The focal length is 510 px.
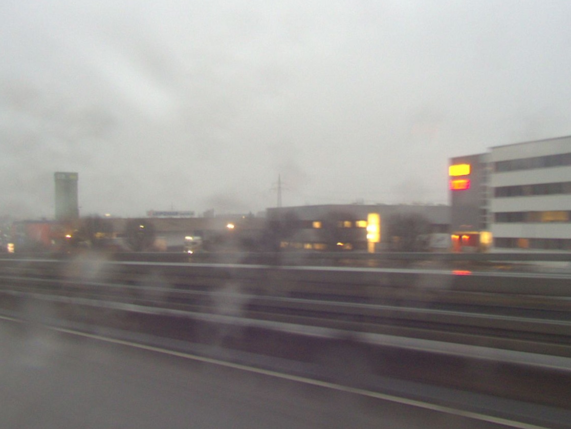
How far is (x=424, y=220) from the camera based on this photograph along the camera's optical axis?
51.3m

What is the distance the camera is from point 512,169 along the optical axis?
68653 millimetres

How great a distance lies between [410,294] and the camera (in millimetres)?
6204

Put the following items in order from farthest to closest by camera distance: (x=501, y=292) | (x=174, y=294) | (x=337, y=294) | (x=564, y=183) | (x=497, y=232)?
(x=497, y=232)
(x=564, y=183)
(x=174, y=294)
(x=337, y=294)
(x=501, y=292)

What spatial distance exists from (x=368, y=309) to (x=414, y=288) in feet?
1.97

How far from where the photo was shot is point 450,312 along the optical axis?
19.7 feet

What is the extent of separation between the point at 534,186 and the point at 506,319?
67300mm

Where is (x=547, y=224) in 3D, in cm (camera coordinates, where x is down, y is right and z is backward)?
(128, 3216, -6447)

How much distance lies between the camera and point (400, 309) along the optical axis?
588cm

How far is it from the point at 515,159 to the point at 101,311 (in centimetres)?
6753

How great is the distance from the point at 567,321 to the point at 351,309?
2.31 metres

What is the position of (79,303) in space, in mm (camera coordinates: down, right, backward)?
(1891, -4523, -10904)

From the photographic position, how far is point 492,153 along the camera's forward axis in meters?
70.8

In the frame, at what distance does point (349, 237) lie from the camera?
55227mm

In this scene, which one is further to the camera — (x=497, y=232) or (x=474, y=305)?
(x=497, y=232)

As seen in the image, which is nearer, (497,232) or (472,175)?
(497,232)

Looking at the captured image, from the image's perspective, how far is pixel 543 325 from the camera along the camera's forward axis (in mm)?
5073

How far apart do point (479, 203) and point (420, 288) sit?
76605 millimetres

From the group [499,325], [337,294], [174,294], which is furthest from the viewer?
[174,294]

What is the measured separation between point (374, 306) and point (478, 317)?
1.43 metres

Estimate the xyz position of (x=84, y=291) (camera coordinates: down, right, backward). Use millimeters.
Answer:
(1532, -4117, -10176)

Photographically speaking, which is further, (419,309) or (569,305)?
(419,309)

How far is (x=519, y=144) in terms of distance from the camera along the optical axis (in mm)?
67623
